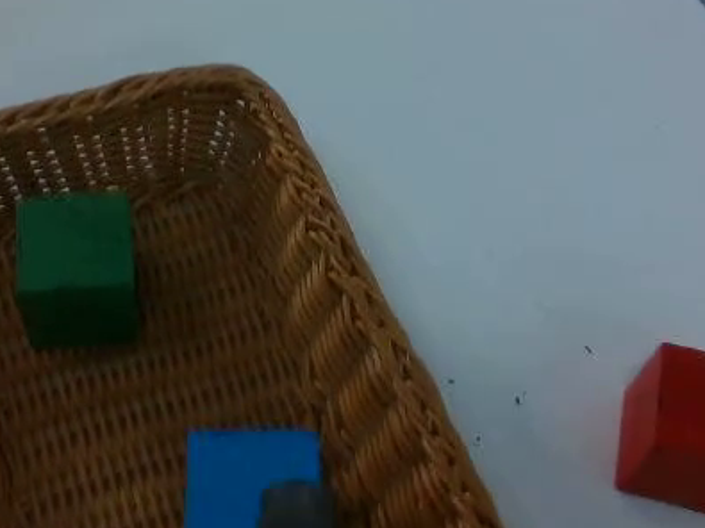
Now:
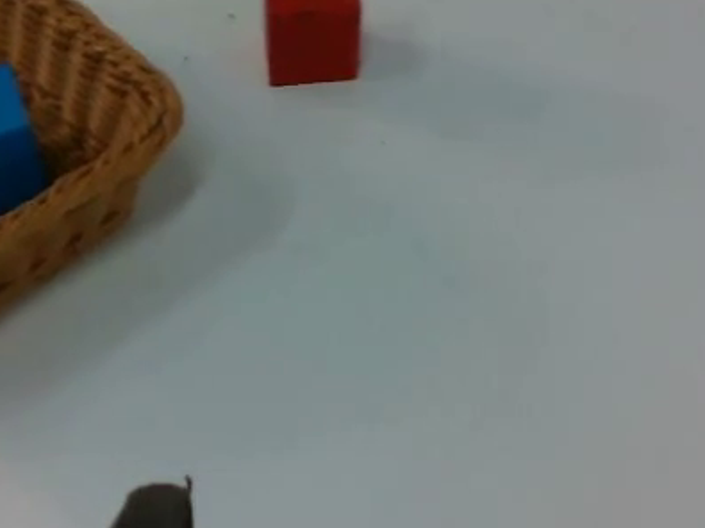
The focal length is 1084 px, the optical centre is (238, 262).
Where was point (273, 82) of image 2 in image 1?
[619, 485]
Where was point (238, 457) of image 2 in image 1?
out of view
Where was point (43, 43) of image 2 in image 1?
[358, 374]
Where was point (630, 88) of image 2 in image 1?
out of view
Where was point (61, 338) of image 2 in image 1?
out of view
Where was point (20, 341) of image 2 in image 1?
out of view
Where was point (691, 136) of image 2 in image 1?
out of view
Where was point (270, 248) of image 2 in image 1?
out of view
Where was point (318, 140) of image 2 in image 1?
out of view
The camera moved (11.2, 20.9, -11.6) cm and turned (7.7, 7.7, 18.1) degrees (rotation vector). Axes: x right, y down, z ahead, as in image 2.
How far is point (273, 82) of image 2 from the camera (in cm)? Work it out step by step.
In image 1: (619, 485)
Lens distortion: small
Without the rotation = (619, 485) rotated by (-7.7, -7.7, -18.1) degrees = (544, 520)
Disparity in y = 520 - 82 = 438 px
Pixels from centre = 520 - 262 = 258 px
Depth = (focal length · move down - pixels from centre · move ahead) / disparity = (1084 · 20.9 - 258 · (-11.6)) / 438 = (22655.6 - (-2992.8)) / 438 = 25648.4 / 438 = 58.6 cm
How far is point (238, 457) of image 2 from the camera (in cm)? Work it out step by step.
In image 1: out of view, so can't triangulate
Depth ≈ 44.2 cm
